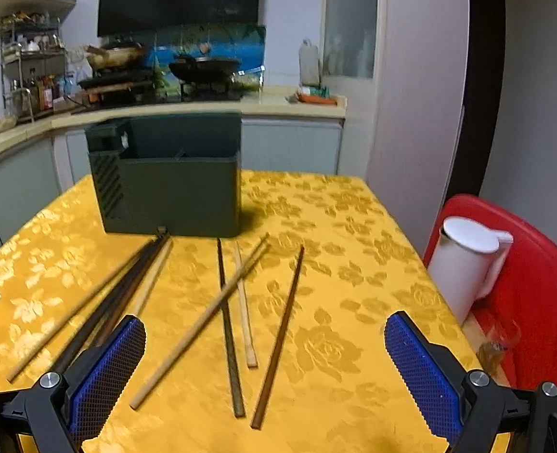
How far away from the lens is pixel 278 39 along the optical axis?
134.4 cm

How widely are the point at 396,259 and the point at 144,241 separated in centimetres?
35.2

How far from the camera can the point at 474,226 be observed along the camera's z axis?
21.24 inches

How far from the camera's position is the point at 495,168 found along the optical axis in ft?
5.667

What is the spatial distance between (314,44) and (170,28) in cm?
77.5

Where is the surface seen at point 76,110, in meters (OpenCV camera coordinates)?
(-0.942, -0.560, 1.083)

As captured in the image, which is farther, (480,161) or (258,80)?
(480,161)

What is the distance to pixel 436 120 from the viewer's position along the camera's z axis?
791 millimetres

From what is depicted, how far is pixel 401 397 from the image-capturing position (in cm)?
20.5

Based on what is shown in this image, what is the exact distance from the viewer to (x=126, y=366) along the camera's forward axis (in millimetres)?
88

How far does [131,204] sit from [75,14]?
5.555 ft

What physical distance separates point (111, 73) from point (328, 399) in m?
1.379

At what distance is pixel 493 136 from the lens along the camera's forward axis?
5.412 ft

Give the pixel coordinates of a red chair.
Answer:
(546, 295)

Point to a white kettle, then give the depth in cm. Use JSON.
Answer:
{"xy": [467, 264], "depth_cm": 49.2}

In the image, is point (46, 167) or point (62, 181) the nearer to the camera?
point (46, 167)

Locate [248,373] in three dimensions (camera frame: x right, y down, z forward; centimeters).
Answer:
(-2.4, 12.2, 22.5)

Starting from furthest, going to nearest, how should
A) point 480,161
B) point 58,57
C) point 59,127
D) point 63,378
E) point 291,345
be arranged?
1. point 480,161
2. point 58,57
3. point 59,127
4. point 291,345
5. point 63,378

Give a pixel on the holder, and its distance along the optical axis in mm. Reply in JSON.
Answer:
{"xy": [171, 188], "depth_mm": 365}

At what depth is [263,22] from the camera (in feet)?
4.233

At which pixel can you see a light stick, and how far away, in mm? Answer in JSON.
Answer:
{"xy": [200, 321], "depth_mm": 262}
